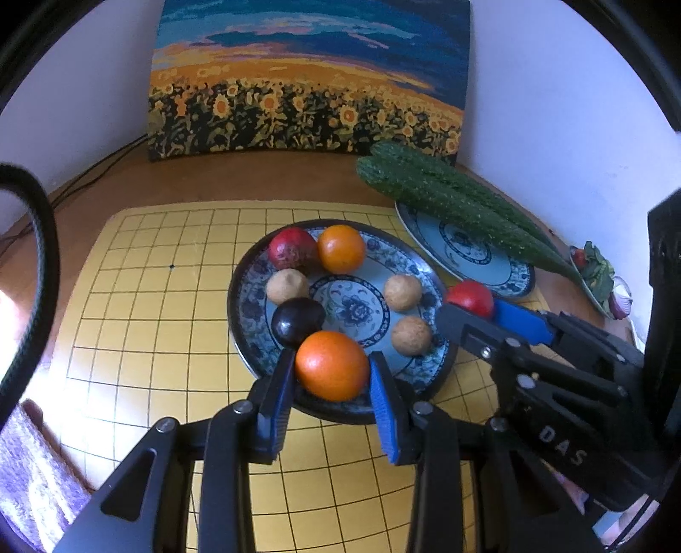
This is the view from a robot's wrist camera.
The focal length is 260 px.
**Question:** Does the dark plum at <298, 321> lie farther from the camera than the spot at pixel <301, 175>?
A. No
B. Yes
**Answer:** A

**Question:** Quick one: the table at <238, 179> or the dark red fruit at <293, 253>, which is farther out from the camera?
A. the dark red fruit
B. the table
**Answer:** B

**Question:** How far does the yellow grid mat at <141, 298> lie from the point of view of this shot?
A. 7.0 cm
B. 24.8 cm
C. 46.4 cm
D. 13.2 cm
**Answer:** D

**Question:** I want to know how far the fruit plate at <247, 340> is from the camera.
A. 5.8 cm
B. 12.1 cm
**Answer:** B

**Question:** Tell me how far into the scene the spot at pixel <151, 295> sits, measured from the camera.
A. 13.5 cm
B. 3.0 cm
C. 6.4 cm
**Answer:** A

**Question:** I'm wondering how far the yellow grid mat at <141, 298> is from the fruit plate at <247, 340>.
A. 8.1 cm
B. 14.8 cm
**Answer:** A

